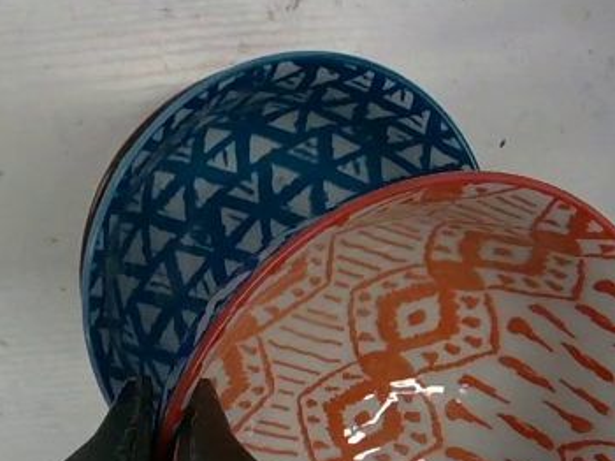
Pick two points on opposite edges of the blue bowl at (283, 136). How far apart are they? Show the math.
True size ≈ 9.8 cm
Edges: (85, 315), (400, 76)
Size in pixels = sqrt((400 - 85)^2 + (315 - 76)^2) = 395 px
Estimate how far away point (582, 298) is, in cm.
15.3
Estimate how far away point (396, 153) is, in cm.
19.7
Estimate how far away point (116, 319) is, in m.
0.19
